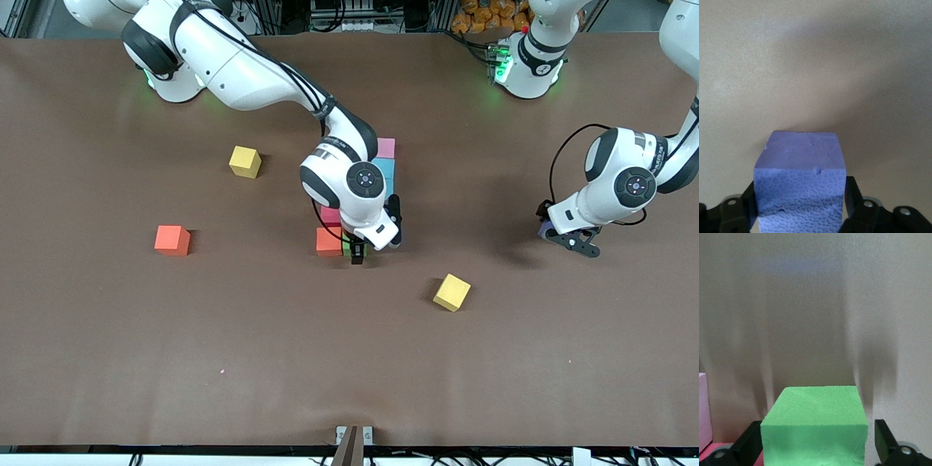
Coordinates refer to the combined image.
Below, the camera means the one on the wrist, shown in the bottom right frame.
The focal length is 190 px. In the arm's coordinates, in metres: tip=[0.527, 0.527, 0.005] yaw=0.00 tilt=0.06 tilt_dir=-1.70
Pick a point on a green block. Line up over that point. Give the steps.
Green block: pixel (814, 431)
Where the gripper would land: (819, 422)
Gap right in the image ≈ 0.001 m
Gap up in the image ≈ 0.026 m, ignoring height (the point only appears below the landing spot because of the viewpoint)
Image right, in the arm's axes = (cos(yaw), sin(yaw)) = (cos(0.00), sin(0.00)) = (1.000, 0.000)
Image up, in the arm's axes = (-sin(yaw), cos(yaw)) = (0.000, 1.000)
Move = gap right × image right + gap up × image up = 0.001 × (1.000, 0.000) + 0.026 × (0.000, 1.000) = (0.001, 0.026) m
Goal = tip + move = (0.527, 0.527) + (0.001, 0.026) = (0.528, 0.553) m
Length of the move = √(0.001² + 0.026²) = 0.026 m
Lined up before the move (within 0.02 m)? 0.026 ≥ 0.02, so no
